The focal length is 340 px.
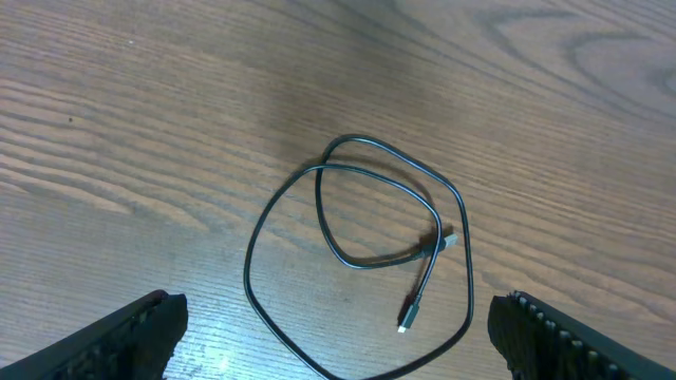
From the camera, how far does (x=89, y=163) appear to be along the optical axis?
0.266m

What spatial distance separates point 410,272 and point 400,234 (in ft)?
0.112

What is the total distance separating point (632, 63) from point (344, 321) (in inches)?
15.34

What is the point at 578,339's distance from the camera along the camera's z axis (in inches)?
2.61

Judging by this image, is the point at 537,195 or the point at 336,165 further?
the point at 537,195

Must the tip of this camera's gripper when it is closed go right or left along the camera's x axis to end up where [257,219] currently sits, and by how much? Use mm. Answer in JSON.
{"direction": "left", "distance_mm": 67}

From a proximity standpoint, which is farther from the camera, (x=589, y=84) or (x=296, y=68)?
(x=589, y=84)

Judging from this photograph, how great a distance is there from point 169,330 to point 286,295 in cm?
20.3

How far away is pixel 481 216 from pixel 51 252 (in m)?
0.353

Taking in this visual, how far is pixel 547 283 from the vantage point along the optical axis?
318 mm

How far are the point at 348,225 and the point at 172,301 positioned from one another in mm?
212

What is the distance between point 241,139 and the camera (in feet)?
0.937

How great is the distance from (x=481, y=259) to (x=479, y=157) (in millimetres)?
93

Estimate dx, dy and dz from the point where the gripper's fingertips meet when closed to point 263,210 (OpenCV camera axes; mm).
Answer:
(-62, -17, 188)

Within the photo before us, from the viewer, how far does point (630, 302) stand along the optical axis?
1.082ft

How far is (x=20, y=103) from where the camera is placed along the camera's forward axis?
26.2 cm

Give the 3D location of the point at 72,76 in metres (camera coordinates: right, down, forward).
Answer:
(-0.213, -0.090, 0.269)

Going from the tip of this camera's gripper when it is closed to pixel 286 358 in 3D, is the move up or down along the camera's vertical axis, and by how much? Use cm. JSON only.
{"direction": "down", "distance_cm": 10.3}

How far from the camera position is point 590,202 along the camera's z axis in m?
0.332

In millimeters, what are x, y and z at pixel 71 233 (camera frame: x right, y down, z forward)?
(-206, 33, 260)

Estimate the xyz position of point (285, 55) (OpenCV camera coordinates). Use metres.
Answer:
(-0.047, -0.117, 0.297)

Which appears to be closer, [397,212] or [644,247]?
[397,212]

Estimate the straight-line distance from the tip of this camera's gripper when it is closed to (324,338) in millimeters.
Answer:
208

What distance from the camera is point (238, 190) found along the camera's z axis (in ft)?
0.924

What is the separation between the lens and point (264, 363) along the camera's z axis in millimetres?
275
